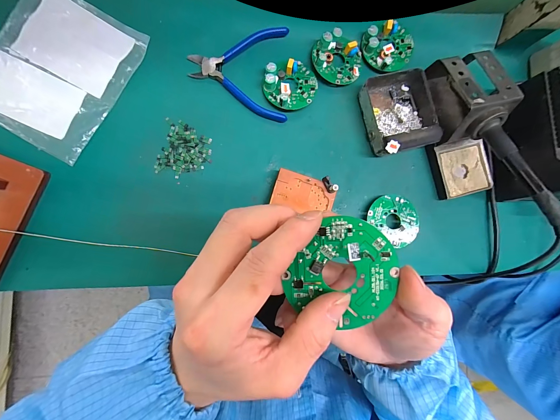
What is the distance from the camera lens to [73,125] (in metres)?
0.270

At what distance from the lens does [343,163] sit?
314mm

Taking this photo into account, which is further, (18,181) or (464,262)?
(464,262)

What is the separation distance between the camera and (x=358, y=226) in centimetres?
14.2

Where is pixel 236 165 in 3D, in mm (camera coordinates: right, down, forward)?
(-51, -52, 294)

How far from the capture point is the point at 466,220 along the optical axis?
0.333 m

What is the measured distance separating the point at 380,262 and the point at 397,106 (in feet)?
0.803

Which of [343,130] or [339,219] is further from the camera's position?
[343,130]

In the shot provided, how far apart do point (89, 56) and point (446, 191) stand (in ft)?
1.455

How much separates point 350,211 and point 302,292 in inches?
7.41

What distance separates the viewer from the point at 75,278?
30.5 cm

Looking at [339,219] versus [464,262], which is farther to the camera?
[464,262]

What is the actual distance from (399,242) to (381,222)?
3.2 cm

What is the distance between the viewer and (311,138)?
0.310 meters

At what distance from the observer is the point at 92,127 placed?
272 mm

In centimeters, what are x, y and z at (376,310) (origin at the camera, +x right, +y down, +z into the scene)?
(5.5, 5.8, 14.4)

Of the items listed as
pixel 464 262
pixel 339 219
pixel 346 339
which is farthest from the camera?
pixel 464 262

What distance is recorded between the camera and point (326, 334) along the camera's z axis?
12.9cm

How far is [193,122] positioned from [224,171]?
6.7cm

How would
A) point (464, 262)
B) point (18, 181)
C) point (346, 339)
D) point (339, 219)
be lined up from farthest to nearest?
point (464, 262) → point (18, 181) → point (346, 339) → point (339, 219)

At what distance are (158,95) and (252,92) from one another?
10.6 centimetres

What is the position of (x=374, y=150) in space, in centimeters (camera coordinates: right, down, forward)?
(11.8, -7.4, 31.2)

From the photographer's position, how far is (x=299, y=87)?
301mm
